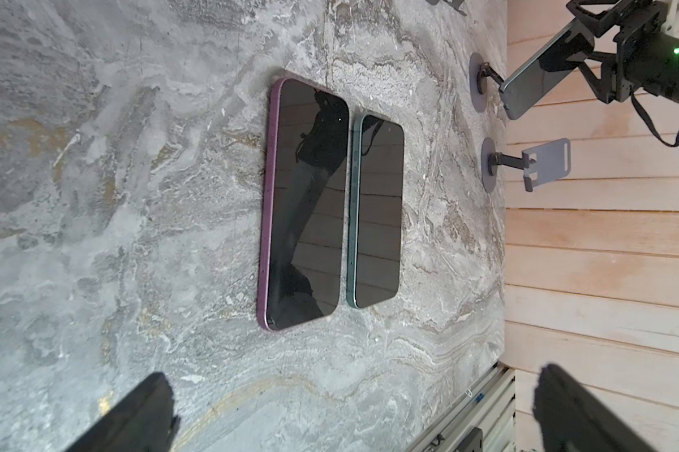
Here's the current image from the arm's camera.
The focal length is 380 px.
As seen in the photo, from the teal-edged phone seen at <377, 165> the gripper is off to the left.
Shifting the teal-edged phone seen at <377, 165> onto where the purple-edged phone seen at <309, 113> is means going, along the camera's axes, 5 centimeters left, 3 centimeters up and 7 centimeters back.
